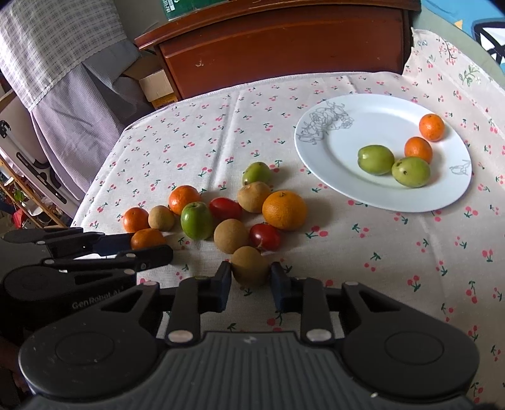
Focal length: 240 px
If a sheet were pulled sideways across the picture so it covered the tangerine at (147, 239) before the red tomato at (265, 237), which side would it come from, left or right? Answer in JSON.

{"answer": "left"}

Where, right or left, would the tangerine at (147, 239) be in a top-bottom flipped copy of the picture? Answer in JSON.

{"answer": "left"}

